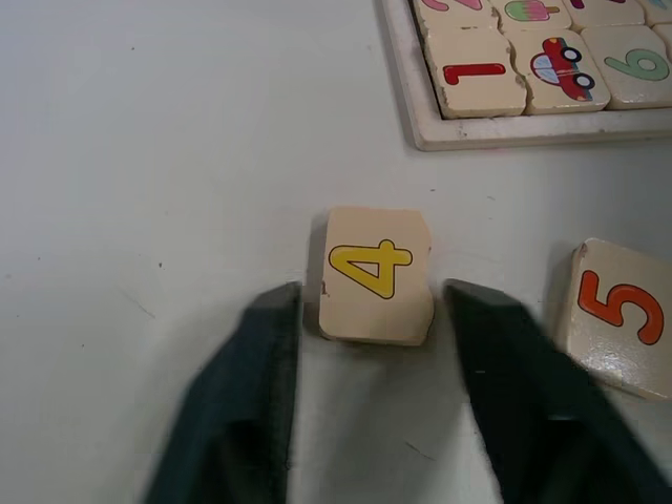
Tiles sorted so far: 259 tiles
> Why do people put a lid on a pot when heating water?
A lid keeps the heat and steam in, so the water boils sooner.
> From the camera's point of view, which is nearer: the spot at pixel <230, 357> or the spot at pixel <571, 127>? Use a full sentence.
Weighing the spot at pixel <230, 357> against the spot at pixel <571, 127> for camera distance, the nearer is the spot at pixel <230, 357>.
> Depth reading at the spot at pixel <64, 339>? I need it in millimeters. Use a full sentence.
From the lens, the spot at pixel <64, 339> is about 97 millimetres away.
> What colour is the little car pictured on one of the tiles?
Red and blue
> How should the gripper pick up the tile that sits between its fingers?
Close the fingers gently on its opposite sides, then lift it straight up.
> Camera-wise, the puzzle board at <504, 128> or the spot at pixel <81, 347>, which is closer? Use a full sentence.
The nearer to the camera, of the puzzle board at <504, 128> and the spot at pixel <81, 347>, is the spot at pixel <81, 347>.
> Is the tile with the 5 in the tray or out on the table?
Out on the table
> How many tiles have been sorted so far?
So far, 259 tiles have been sorted.
